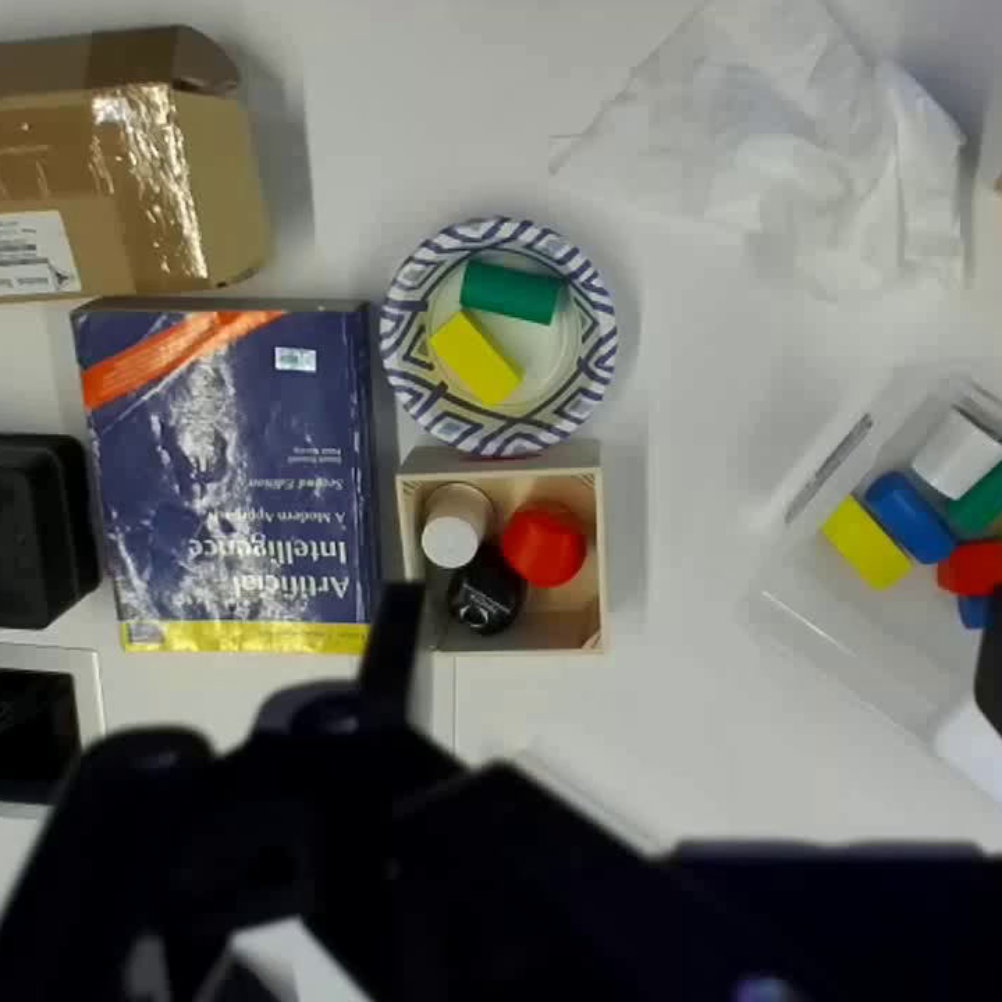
The real-world width of the blue book is close to 196 mm.
The direct distance between the patterned bowl at (601, 341) and the small wooden box at (590, 557) works out to 157 mm.
